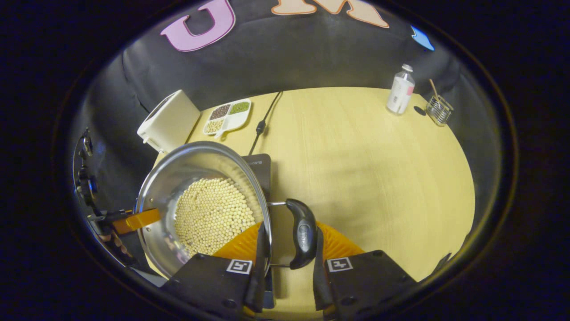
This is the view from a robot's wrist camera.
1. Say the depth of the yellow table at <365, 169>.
roughly 254 mm
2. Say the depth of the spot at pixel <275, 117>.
roughly 377 mm
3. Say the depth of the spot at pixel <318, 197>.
roughly 247 mm
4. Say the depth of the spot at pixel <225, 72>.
roughly 348 mm
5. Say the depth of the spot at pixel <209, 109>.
roughly 465 mm
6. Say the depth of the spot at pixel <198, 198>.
roughly 213 mm
